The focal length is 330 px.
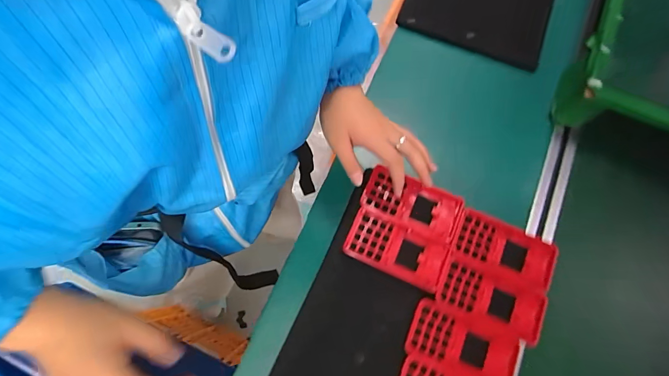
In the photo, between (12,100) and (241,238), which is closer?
(12,100)

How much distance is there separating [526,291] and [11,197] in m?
0.46

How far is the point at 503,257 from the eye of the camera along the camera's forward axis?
1.386 ft

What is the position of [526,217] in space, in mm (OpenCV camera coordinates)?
(291, 45, 508)

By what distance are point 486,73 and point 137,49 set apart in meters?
0.72

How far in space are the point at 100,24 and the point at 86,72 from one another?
0.068 feet

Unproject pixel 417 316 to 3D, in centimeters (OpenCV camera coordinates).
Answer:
(9.8, 15.2, 39.3)

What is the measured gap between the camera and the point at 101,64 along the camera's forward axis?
0.430 feet

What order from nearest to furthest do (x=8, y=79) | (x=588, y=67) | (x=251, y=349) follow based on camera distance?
(x=8, y=79)
(x=251, y=349)
(x=588, y=67)

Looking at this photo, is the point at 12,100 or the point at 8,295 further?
the point at 8,295

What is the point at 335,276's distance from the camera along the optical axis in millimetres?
439

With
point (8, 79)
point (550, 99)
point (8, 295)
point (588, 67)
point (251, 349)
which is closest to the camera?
point (8, 79)

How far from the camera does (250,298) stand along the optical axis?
1149 millimetres

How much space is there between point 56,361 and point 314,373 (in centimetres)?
25.5

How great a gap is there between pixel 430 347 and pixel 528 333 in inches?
4.46

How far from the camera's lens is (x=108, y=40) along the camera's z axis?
126 millimetres

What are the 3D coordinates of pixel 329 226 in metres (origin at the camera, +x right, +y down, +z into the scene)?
(-0.007, 0.055, 0.468)

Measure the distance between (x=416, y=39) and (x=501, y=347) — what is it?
0.73 meters

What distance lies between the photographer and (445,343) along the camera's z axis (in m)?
0.39

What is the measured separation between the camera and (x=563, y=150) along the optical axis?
1.724 ft

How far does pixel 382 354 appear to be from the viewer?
38.5 cm

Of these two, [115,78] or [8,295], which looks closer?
[115,78]

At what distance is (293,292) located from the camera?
0.45m
